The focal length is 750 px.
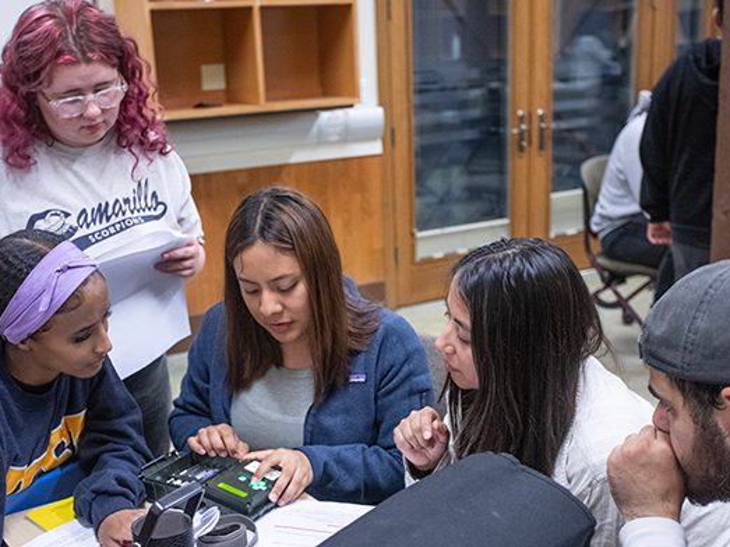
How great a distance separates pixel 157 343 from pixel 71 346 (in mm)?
489

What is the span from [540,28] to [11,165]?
374 centimetres

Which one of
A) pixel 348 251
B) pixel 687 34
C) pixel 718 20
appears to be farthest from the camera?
pixel 687 34

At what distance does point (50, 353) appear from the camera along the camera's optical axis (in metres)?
1.30

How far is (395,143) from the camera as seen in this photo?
14.3 feet

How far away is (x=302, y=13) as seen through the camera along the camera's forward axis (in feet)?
12.4

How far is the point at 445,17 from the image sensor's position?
4.44m

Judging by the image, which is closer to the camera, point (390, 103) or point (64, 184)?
point (64, 184)

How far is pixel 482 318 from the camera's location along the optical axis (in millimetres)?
1131

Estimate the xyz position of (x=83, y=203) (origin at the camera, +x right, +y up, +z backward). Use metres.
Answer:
(-0.63, 0.16, -1.65)

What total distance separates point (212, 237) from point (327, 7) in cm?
130

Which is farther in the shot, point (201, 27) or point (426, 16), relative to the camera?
point (426, 16)

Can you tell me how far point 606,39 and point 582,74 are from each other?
1.00 feet

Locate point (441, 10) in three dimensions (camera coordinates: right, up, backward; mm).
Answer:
(448, 1540, -4413)

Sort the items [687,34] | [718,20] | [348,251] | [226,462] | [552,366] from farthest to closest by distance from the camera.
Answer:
[687,34] > [348,251] > [718,20] > [226,462] > [552,366]

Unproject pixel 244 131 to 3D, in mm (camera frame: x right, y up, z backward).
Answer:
(-603, 711, -3758)

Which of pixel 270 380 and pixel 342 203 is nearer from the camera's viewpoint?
pixel 270 380

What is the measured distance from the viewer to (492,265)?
114 centimetres

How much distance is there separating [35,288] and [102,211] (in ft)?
1.49

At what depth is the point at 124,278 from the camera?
167 cm

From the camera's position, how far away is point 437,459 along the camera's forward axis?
128 centimetres

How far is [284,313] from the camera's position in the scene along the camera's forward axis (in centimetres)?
149

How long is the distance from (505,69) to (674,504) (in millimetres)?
4120
